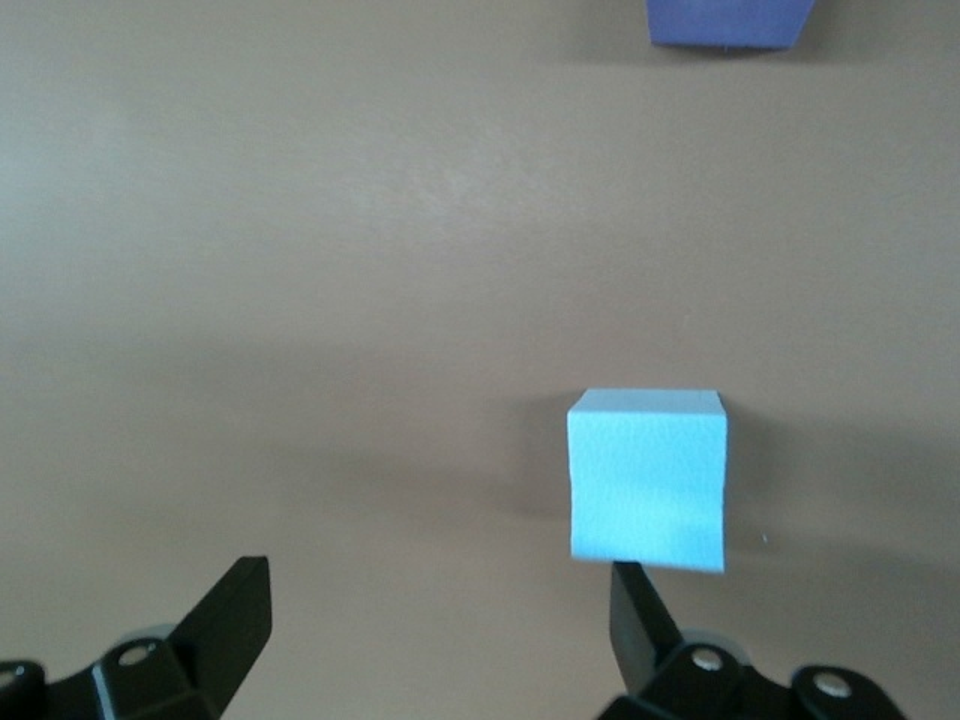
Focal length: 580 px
Does the end effector need a leftward or rightward shift to align with the purple block at x=731, y=23?
(1) left
(2) right
(2)
Using the camera on my hand, how far up or down is the purple block at x=731, y=23 from where I point?
(1) up: 185 mm
(2) down: 185 mm
(1)
Would a 50 mm advance of the TCP along its approach vector fall short of the purple block at x=731, y=23?
(1) No
(2) Yes
(2)
Estimate how much forward motion is left before the fingertips come level with the blue block at x=648, y=477.
(1) 17 mm
(2) 55 mm
(3) 31 mm
(4) 99 mm
(2)
